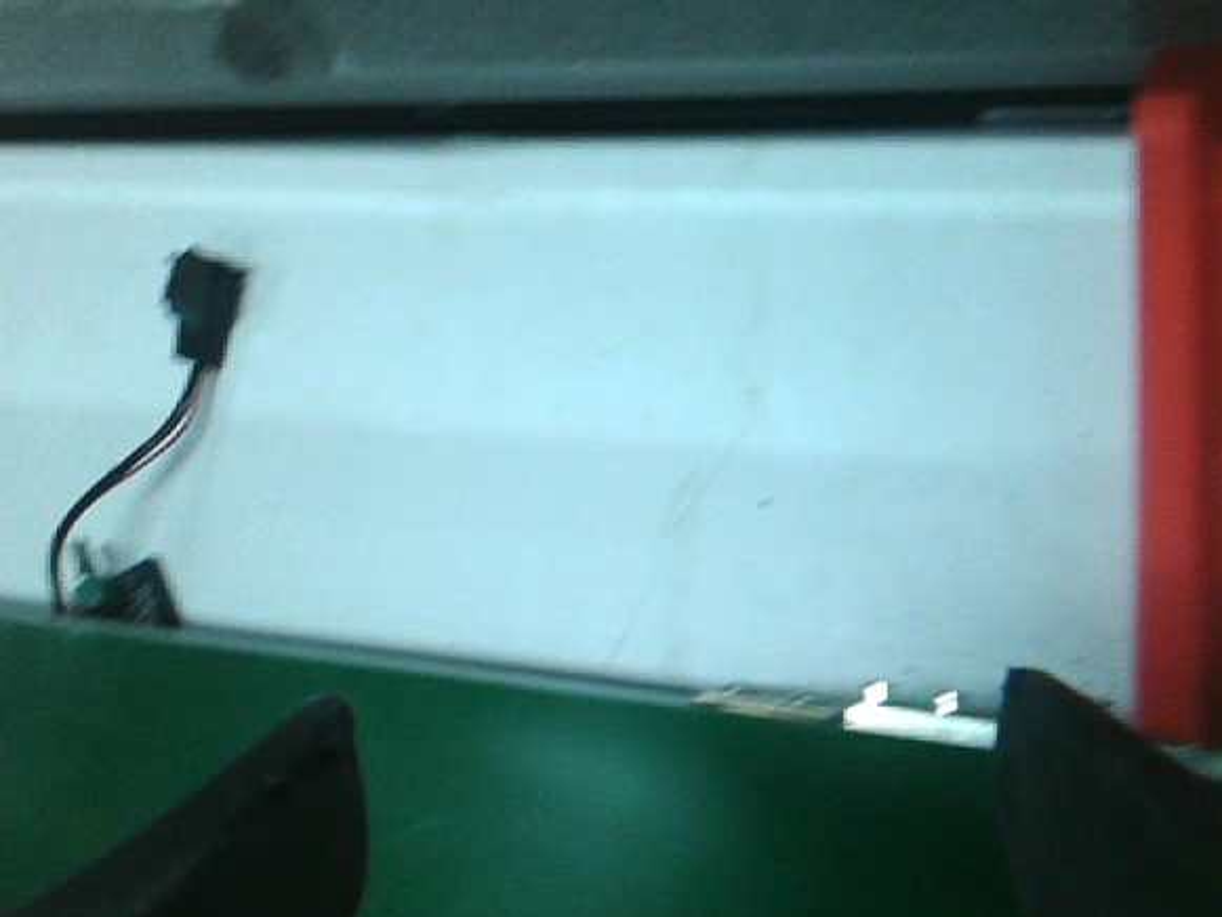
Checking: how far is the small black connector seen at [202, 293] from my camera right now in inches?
13.6
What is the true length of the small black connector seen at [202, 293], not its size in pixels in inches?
1.3
